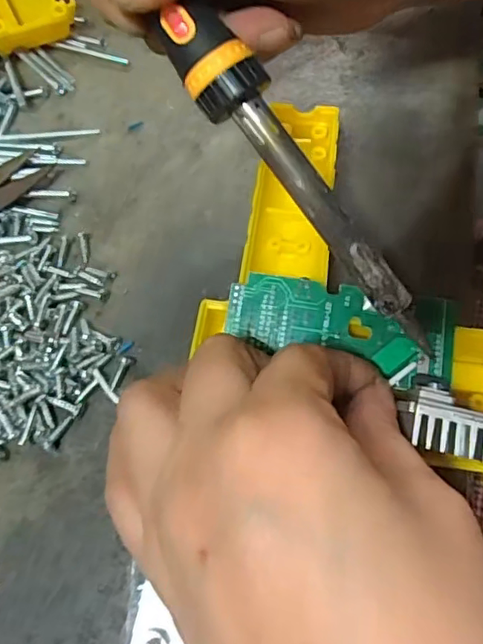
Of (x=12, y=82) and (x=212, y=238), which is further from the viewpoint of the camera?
(x=12, y=82)

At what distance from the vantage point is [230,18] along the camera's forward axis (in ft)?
0.578

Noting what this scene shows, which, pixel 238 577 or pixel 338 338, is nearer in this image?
pixel 238 577

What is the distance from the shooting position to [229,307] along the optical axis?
21.0 cm

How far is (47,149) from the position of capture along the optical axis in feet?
0.918

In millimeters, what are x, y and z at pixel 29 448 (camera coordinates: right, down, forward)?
(-77, 43, 224)

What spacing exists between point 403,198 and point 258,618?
19.1 cm

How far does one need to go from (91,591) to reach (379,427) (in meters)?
0.110

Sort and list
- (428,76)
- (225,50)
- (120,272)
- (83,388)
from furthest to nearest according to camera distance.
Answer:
(428,76) → (120,272) → (83,388) → (225,50)

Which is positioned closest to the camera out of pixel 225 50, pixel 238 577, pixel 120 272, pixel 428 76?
pixel 238 577

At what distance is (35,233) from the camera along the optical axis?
260 mm

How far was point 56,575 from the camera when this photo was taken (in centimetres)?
20.8

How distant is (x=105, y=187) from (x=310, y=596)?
0.210m

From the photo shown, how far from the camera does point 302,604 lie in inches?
4.64

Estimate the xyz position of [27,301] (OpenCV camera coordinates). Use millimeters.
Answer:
(-89, -11, 244)

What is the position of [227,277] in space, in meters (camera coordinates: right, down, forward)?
(-0.006, -0.022, 0.250)

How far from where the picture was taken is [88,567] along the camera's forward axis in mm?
209

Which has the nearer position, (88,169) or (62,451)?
(62,451)

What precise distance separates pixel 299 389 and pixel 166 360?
0.340 feet

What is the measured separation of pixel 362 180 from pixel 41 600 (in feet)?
0.670

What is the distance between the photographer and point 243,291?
21.0 cm

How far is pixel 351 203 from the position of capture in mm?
258

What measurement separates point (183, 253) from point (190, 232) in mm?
12
